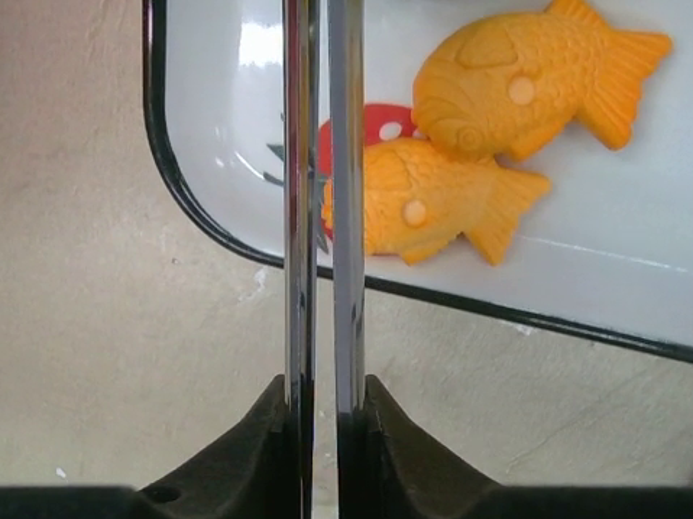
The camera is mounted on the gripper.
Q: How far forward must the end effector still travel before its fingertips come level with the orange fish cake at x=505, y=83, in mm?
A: 50mm
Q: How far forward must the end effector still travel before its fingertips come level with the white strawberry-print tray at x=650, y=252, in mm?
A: 38mm
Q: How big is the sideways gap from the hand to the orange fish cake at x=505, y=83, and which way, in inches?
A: 1.7in right
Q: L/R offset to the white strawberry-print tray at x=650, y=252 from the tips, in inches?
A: 3.7in right
